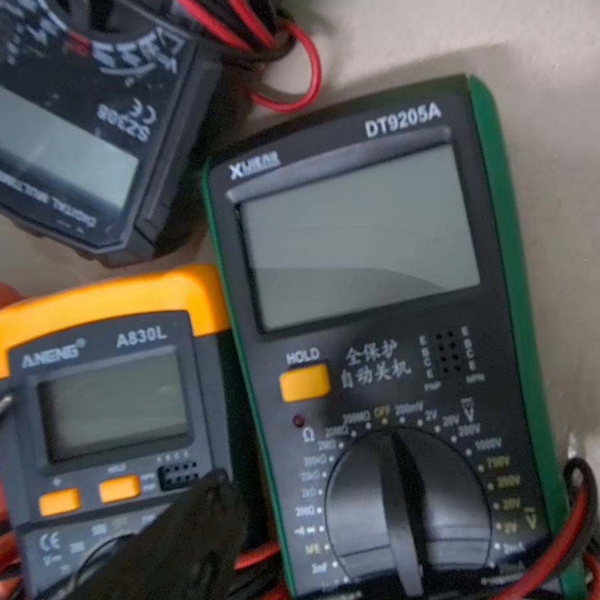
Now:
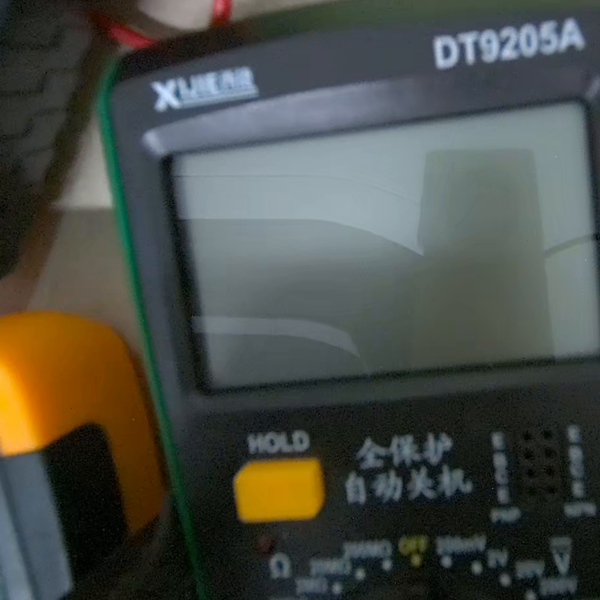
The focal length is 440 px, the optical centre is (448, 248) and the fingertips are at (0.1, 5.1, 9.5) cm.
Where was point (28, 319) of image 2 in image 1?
[201, 266]
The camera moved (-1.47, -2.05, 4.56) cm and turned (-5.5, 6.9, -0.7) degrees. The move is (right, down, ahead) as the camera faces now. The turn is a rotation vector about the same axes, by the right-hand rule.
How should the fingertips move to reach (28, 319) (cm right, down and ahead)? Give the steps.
Match in image 1: (201, 266)
Lens distortion: small
Corrected for the turn = (201, 266) rotated by (5.5, -6.9, 0.7) degrees = (126, 220)
Parallax in y = 220 - 319 = -99 px
Pixels from centre = 220 - 248 = -28 px
Depth = (focal length * move down - pixels from centre * move ahead) / parallax = (440 * (-2.05) - (-28) * 4.56) / (-99) = (-902 - (-127.68)) / (-99) = -774.32 / (-99) = 7.8 cm
Right of the camera = (x - centre x) * depth / focal length = (28 - 448) * 7.8 / 440 = -7.4 cm
Down from the camera = (y - centre y) * depth / focal length = (319 - 248) * 7.8 / 440 = 1.3 cm
From the fingertips = (right, down, depth) - fingertips = (-7.4, 1.3, 7.8) - (0.1, 5.1, 9.5) = (-7.5, -3.8, -1.7) cm
Between the fingers? no
